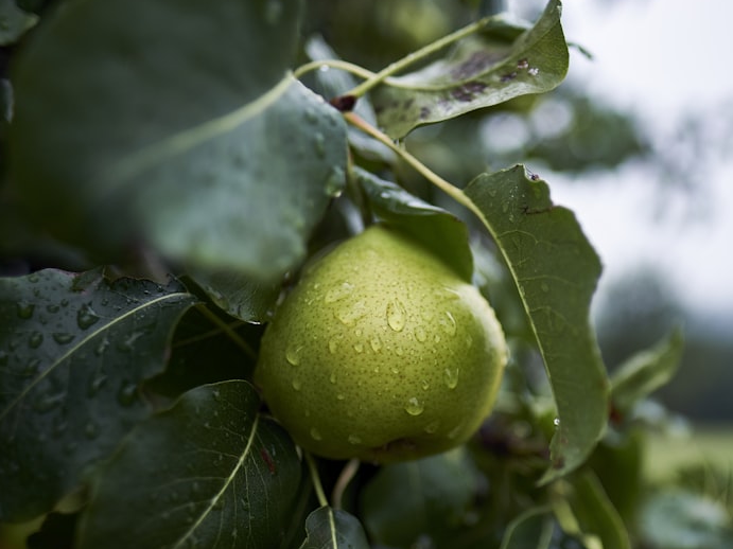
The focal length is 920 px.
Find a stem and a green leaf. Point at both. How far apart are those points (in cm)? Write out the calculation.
Stem: at (417, 56), depth ≈ 24.0 cm
Green leaf: at (553, 301), depth ≈ 21.9 cm
Offset in the image plane ≈ 7.3 cm
Depth offset = 24.0 − 21.9 = 2.1 cm
Straight-line distance = √(offset in the image plane² + depth offset²) = √(7.3² + 2.1²) = 7.6 cm
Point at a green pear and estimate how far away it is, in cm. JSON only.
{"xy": [381, 353], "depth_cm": 21.7}
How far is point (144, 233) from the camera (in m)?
0.151
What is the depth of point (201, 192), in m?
0.159
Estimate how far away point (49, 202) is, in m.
0.150
